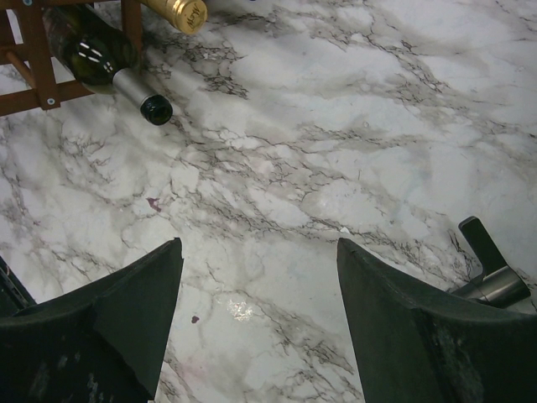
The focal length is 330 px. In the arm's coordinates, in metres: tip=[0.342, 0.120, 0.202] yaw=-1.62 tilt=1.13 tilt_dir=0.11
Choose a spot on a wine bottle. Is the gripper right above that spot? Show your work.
Wine bottle: at (101, 58)
Where the gripper would land: (326, 265)
Error right in the image ≈ -0.206 m
Error up in the image ≈ 0.214 m
Image right, in the arm's axes = (cos(yaw), sin(yaw)) = (cos(-1.62), sin(-1.62)) = (-0.049, -0.999)
Image up, in the arm's axes = (-sin(yaw), cos(yaw)) = (0.999, -0.049)
Move = error right × image right + error up × image up = -0.206 × (-0.049, -0.999) + 0.214 × (0.999, -0.049) = (0.224, 0.195) m
Target = tip + move = (0.342, 0.120) + (0.224, 0.195) = (0.566, 0.315) m
Distance to move = √(0.224² + 0.195²) = 0.297 m
Lined up (within 0.02 m)? 0.297 ≥ 0.02, so no
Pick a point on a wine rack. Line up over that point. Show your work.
Wine rack: at (47, 94)
Where the gripper would land: (326, 265)
Error right in the image ≈ -0.288 m
Error up in the image ≈ 0.193 m
Image right, in the arm's axes = (cos(yaw), sin(yaw)) = (cos(-1.62), sin(-1.62)) = (-0.049, -0.999)
Image up, in the arm's axes = (-sin(yaw), cos(yaw)) = (0.999, -0.049)
Move = error right × image right + error up × image up = -0.288 × (-0.049, -0.999) + 0.193 × (0.999, -0.049) = (0.207, 0.278) m
Target = tip + move = (0.342, 0.120) + (0.207, 0.278) = (0.549, 0.398) m
Distance to move = √(0.207² + 0.278²) = 0.347 m
Lined up already (within 0.02 m)? 0.347 ≥ 0.02, so no
